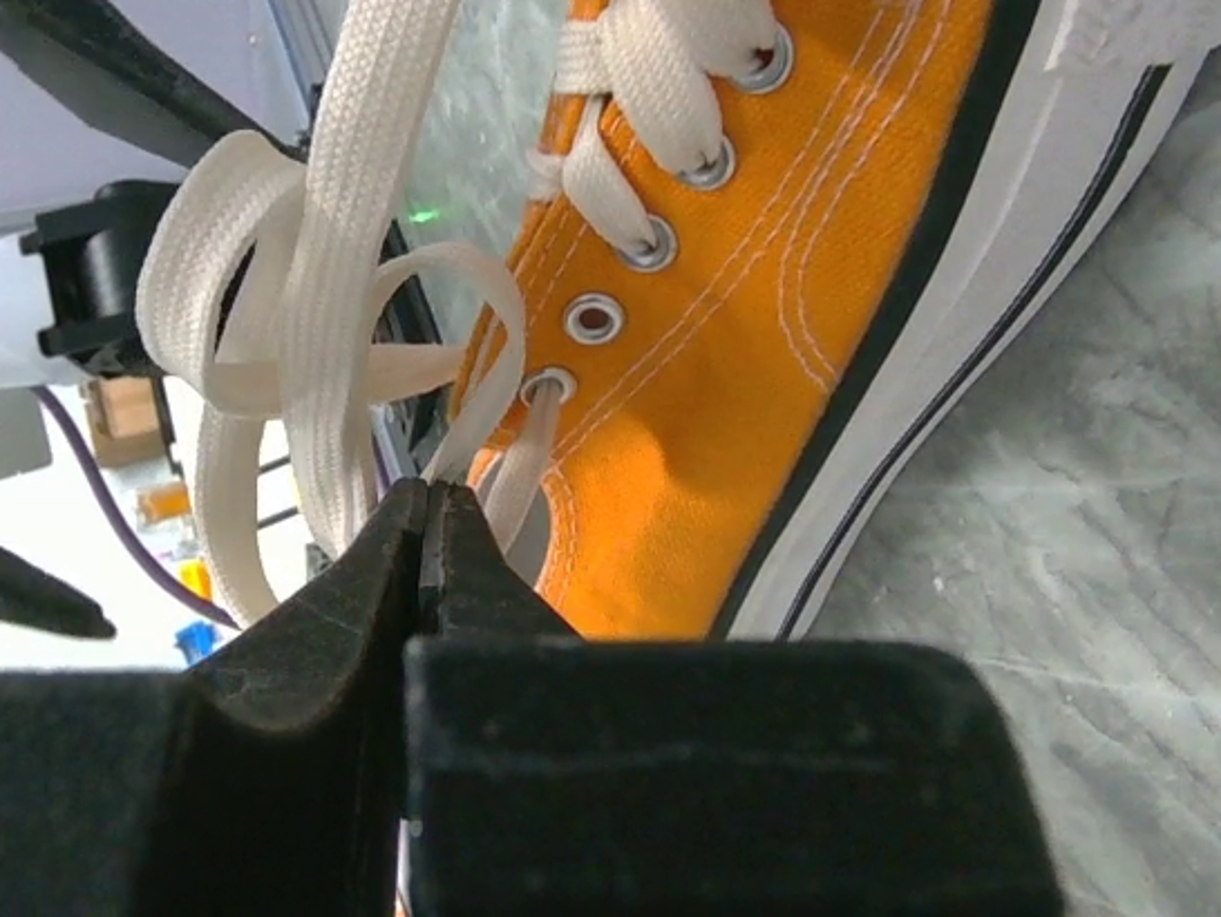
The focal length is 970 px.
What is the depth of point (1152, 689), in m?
0.128
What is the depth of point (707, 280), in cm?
13.9
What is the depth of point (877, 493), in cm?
16.5
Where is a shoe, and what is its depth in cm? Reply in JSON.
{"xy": [895, 32], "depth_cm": 10.3}
